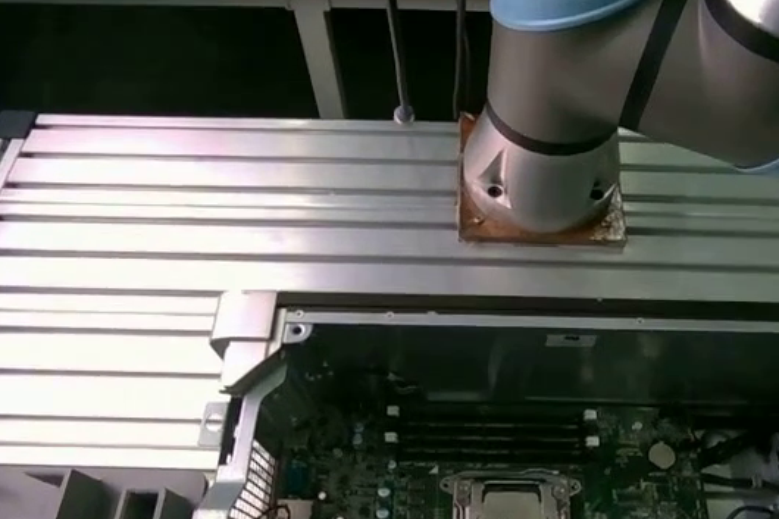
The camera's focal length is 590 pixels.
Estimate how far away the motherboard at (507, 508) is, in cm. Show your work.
Actual size ≈ 30.4 cm
Edges: (276, 513), (705, 504)
Apparent size = √((705 − 276)² + (513 − 504)²) = 429 px
Distance from the camera = focal length × actual size ÷ apparent size = 590 × 30.4 ÷ 429 = 41.8 cm
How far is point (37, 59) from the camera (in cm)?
174.4
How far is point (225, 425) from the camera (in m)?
0.31
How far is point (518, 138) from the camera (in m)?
0.47
